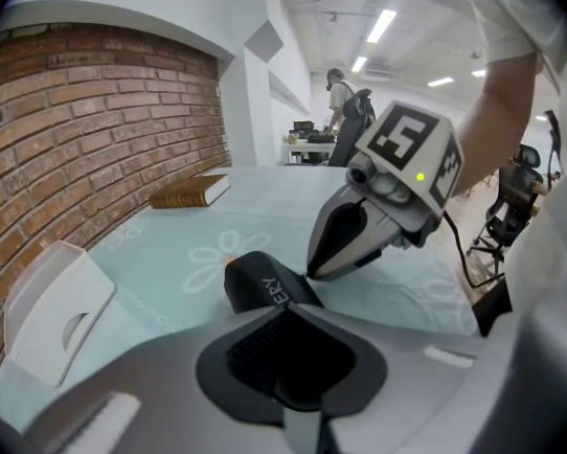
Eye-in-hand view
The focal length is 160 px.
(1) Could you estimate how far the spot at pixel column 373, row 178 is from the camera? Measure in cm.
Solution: 14.1 centimetres
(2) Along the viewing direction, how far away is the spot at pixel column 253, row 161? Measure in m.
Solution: 1.058 metres
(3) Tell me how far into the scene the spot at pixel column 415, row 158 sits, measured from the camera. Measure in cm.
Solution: 9.7 centimetres
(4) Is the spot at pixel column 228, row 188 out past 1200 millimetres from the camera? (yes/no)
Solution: no
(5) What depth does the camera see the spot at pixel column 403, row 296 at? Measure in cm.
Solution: 16.4 centimetres
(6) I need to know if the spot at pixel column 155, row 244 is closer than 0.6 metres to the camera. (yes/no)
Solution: yes
